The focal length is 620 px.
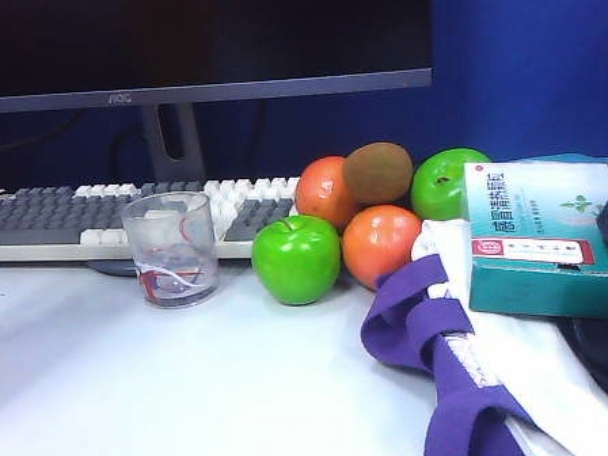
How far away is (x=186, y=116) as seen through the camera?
2.388 ft

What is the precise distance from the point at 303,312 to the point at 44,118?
0.488 m

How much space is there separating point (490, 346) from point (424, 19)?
1.040 feet

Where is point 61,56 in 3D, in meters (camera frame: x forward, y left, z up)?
(0.635, 0.242, 0.171)

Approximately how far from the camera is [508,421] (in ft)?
1.024

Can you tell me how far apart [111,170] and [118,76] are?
23.6cm

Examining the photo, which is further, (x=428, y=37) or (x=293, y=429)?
(x=428, y=37)

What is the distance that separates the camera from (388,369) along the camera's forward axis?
17.56 inches

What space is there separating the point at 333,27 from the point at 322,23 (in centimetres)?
1.1

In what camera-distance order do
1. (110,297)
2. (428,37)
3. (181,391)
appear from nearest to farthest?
1. (181,391)
2. (428,37)
3. (110,297)

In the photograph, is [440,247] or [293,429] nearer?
[293,429]

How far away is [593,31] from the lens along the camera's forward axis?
2.093ft

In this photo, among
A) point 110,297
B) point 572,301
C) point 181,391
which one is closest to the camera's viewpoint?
point 572,301

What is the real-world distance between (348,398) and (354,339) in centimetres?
7.5

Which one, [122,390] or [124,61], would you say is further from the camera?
[124,61]

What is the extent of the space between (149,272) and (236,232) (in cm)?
10.7

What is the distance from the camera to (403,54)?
0.568 m

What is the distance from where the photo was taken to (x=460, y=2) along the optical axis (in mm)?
652

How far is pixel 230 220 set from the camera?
26.11 inches

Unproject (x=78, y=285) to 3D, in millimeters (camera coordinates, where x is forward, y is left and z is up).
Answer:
(645, 233, -60)

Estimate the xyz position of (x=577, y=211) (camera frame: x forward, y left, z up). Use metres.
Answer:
(0.414, -0.185, 0.011)

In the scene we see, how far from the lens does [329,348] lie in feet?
1.582

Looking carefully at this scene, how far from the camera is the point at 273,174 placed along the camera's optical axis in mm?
776
